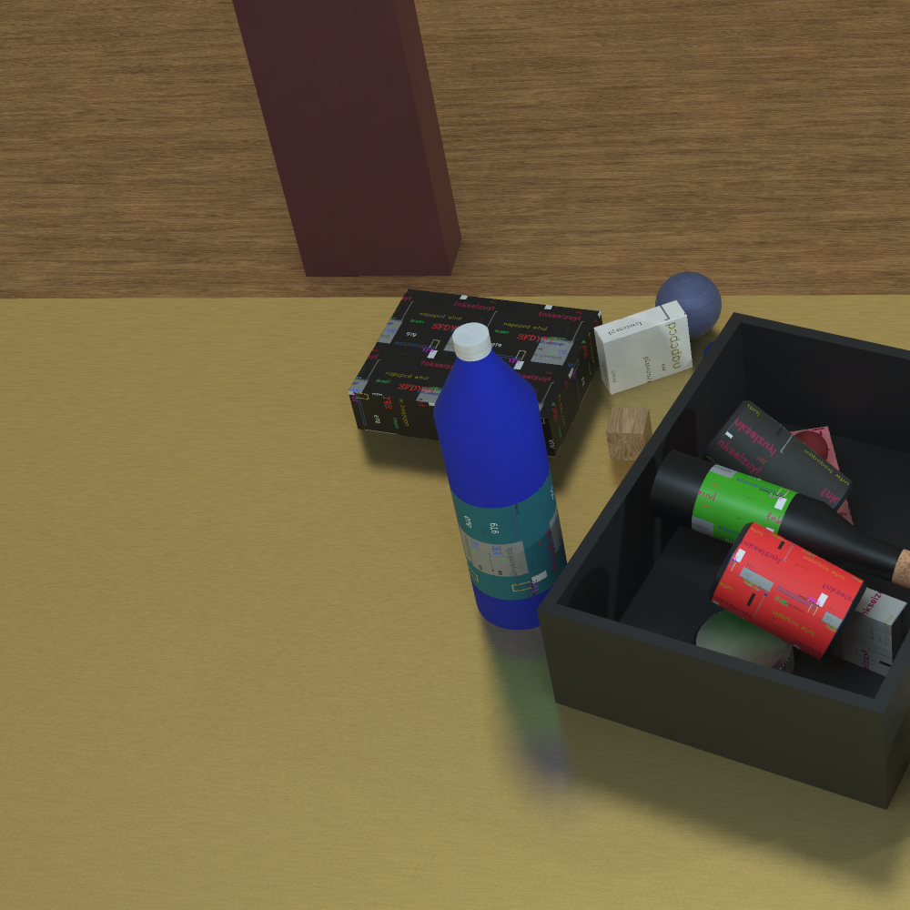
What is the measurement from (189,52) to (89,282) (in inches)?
29.53

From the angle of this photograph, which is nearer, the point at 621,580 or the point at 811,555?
the point at 811,555

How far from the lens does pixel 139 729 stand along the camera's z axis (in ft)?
6.142

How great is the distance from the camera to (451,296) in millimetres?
2163

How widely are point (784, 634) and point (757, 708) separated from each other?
0.220 ft

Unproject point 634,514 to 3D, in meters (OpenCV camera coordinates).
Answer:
(0.157, 0.052, 1.842)

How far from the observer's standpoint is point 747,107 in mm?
3892

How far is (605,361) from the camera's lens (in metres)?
2.064

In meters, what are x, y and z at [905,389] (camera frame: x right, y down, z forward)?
(0.409, -0.059, 1.909)

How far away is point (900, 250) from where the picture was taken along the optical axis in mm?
3522

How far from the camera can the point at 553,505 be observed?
182.3 centimetres

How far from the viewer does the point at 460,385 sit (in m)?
1.721

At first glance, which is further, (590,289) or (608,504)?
(590,289)

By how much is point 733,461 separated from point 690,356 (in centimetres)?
27.9

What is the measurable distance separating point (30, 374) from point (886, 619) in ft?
3.280

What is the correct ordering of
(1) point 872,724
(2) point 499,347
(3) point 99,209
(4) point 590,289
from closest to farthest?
1. (1) point 872,724
2. (2) point 499,347
3. (4) point 590,289
4. (3) point 99,209

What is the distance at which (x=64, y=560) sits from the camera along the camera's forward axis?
2047 mm
